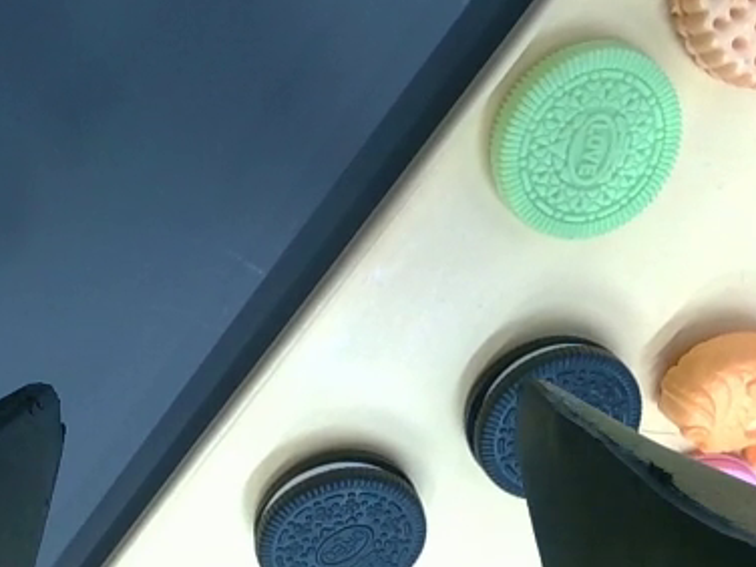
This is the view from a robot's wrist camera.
Q1. Along the gripper's forward direction, how far do the fingertips have left to the fish-shaped orange cookie @ [740, 393]? No need to be exact. Tell me briefly.
A1. Still 0.03 meters.

Q2. From the jaws, how far left or right is the fish-shaped orange cookie @ [740, 393]? No need to be exact. Tell me briefly.
A2. It's 0.12 meters to the right.

Q3. Which way should I jog the tool to line it up with the round black cookie @ [342, 519], left or right? Tell me briefly.
A3. It's right for the round black cookie @ [342, 519].

Q4. the depth at the round black cookie @ [342, 519]? No need to be exact. Tell me briefly.
A4. Approximately 0.20 meters.

